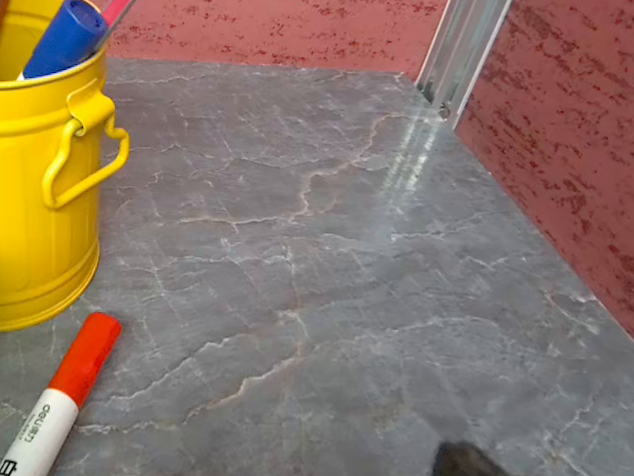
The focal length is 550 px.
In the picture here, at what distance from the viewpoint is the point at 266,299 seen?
282 millimetres

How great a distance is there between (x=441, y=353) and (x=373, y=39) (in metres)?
0.313

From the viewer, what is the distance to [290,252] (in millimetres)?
311

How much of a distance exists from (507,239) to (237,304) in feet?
0.593

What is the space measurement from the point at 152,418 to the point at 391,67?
41.2cm

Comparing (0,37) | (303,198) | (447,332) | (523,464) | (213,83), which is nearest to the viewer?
(0,37)

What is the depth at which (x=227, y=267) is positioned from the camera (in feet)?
0.948

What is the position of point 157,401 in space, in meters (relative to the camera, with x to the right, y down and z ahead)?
(-0.066, 0.062, 0.225)

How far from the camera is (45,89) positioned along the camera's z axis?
16.3 cm

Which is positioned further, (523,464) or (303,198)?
(303,198)

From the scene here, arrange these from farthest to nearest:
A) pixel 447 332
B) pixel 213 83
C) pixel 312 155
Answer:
pixel 213 83, pixel 312 155, pixel 447 332

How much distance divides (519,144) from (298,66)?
18.5 centimetres

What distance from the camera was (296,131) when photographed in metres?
0.402

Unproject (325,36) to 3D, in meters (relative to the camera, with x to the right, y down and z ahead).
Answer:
(0.005, -0.169, 0.501)

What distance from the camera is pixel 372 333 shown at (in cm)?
28.9

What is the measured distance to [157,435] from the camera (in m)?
0.216

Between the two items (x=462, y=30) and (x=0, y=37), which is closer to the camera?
(x=0, y=37)

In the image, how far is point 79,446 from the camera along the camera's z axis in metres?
0.201

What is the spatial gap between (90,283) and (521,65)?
1.279ft

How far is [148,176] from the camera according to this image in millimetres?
321

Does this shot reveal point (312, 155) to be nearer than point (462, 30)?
Yes

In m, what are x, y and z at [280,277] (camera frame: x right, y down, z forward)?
(-0.021, 0.018, 0.296)

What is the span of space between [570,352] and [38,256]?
257mm
